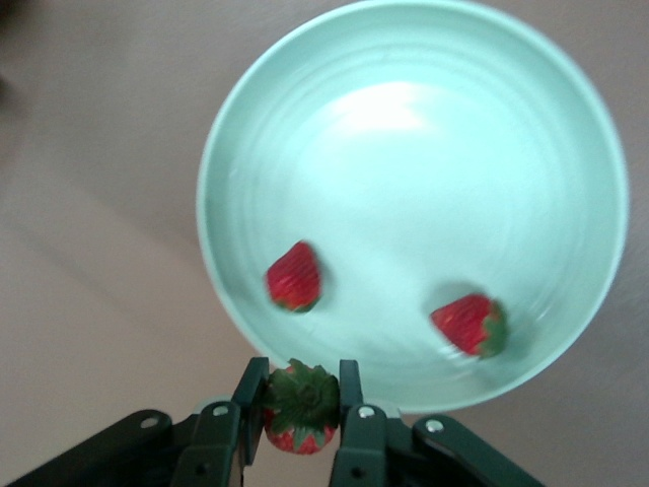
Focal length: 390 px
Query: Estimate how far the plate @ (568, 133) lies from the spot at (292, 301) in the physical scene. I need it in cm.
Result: 15.2 cm
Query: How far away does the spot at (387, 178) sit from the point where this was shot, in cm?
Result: 20.0 cm
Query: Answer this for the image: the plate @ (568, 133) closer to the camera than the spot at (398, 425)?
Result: no
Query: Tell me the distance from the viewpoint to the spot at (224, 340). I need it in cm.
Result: 26.1 cm
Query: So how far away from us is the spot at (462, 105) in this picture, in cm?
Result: 18.0 cm
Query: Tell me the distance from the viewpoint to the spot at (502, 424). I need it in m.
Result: 0.226 m
